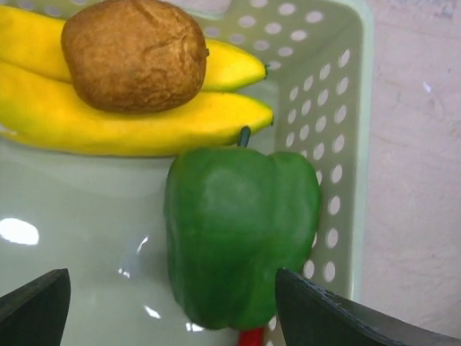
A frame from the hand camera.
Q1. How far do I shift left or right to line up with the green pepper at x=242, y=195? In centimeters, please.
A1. 3 centimetres to the right

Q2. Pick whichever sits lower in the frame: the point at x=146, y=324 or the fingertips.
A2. the point at x=146, y=324

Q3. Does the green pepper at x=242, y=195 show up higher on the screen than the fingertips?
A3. yes

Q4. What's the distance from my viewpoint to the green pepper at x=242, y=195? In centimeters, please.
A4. 17 centimetres

